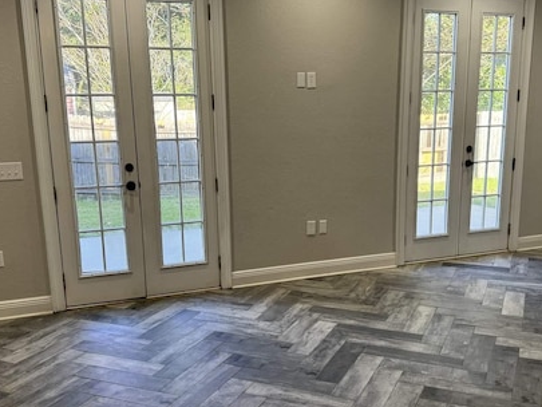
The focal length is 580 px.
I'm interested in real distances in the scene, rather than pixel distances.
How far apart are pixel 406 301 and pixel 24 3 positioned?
3.43 metres

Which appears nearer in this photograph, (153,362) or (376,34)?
(153,362)

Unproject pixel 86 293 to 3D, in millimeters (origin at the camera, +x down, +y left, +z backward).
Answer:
(689, 1403, -4406)

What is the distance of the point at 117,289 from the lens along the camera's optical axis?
449 cm

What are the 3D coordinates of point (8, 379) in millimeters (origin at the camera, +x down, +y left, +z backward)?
(1003, 1492, -3280)

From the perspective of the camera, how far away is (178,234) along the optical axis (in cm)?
462

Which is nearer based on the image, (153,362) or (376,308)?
(153,362)

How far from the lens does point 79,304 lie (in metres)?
4.39

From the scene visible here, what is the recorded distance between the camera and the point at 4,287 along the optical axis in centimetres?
420

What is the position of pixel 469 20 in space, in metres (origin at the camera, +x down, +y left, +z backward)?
(-1.61, -1.75, -5.19)

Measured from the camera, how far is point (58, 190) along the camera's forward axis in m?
4.22

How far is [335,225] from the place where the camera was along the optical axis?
509 cm

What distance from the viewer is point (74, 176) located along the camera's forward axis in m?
4.26

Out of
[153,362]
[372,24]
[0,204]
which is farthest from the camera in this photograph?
[372,24]

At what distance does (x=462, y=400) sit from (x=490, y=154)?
10.4ft

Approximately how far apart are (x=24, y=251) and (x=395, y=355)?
2706mm

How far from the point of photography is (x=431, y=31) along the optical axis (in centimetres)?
511

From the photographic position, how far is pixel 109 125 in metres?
4.29

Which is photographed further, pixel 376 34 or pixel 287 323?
pixel 376 34

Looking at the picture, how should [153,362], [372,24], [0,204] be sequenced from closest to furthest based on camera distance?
[153,362] → [0,204] → [372,24]

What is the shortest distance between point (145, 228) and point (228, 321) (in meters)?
1.01

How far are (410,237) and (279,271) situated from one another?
132cm

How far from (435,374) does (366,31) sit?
292 centimetres
